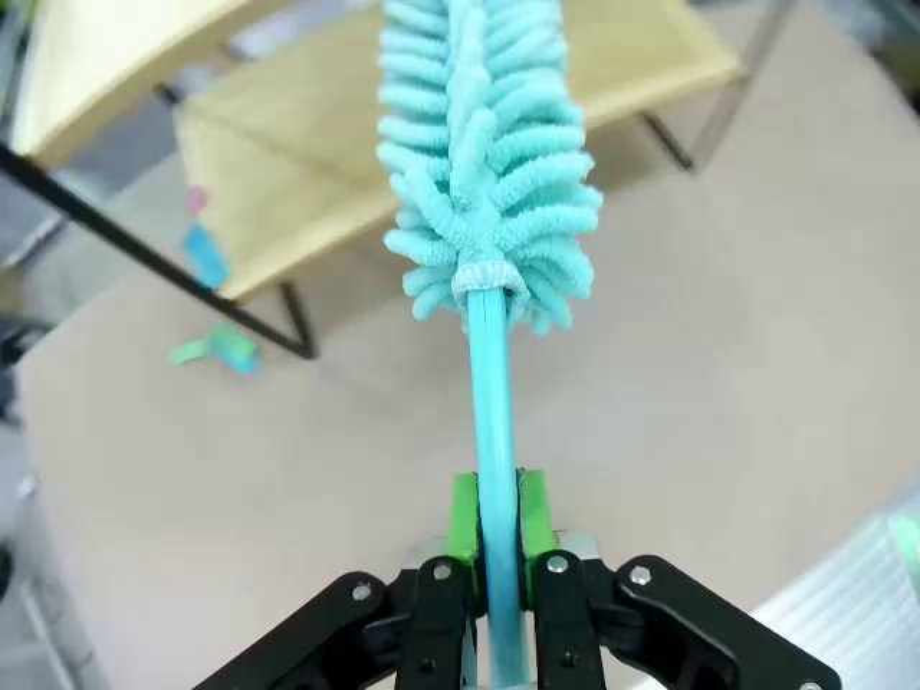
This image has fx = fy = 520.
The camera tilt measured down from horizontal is 76 degrees.
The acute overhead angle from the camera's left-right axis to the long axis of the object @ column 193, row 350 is 12 degrees.
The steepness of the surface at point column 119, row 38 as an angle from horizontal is 1 degree.
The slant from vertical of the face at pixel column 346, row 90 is 89 degrees.
